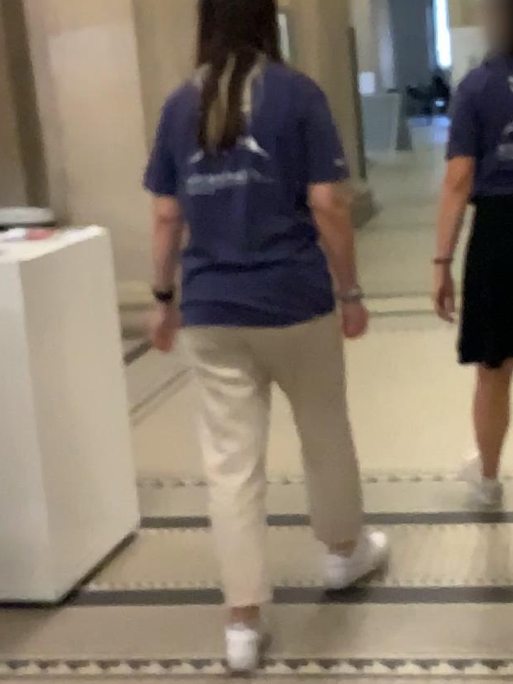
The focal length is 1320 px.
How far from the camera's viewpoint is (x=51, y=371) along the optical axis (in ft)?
12.3

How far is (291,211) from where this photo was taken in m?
3.22

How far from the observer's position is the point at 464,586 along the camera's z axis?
3.63m

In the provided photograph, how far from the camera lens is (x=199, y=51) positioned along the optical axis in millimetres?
3307

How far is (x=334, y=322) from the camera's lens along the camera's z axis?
331cm

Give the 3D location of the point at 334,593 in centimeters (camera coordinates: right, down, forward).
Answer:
(21, 68, 363)

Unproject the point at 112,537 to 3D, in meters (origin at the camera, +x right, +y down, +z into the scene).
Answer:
(-0.43, 0.59, 4.07)

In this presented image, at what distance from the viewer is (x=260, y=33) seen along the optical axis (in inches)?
127

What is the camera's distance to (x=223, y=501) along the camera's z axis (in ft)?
10.8

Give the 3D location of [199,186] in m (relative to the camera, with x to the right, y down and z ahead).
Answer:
(-0.14, -0.38, 3.25)

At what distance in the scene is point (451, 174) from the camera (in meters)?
3.72

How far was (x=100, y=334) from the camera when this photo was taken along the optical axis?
393 cm
